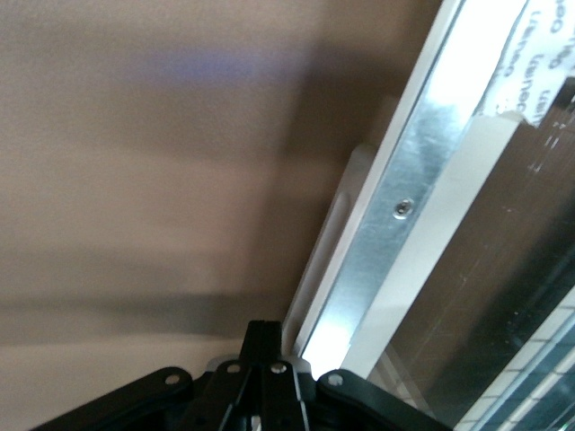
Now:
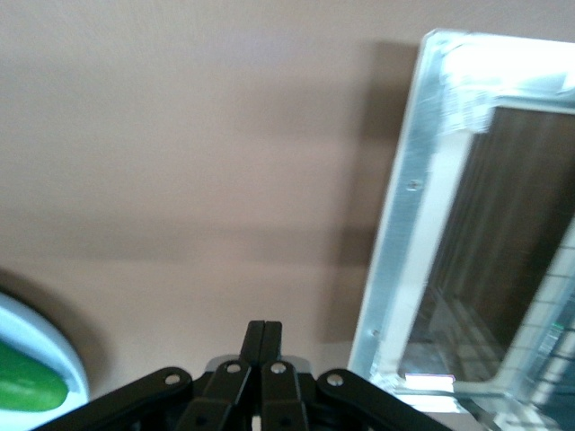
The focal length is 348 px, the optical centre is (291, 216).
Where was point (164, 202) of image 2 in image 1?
out of view
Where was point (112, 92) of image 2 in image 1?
out of view
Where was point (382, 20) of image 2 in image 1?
out of view
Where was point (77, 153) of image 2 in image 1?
out of view
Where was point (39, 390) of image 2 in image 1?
out of view
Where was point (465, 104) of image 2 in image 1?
[534, 60]
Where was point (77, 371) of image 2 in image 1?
out of view
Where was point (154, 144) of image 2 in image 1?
out of view
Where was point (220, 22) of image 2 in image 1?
out of view
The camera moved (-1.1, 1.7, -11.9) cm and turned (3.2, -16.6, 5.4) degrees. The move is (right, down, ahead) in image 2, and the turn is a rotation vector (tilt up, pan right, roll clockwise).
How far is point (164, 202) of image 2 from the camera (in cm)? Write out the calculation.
Match in image 1: out of view, so can't triangulate
Estimated depth ≈ 24.6 cm
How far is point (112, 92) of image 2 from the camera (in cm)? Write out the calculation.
Match in image 1: out of view, so can't triangulate
Estimated depth ≈ 21.3 cm
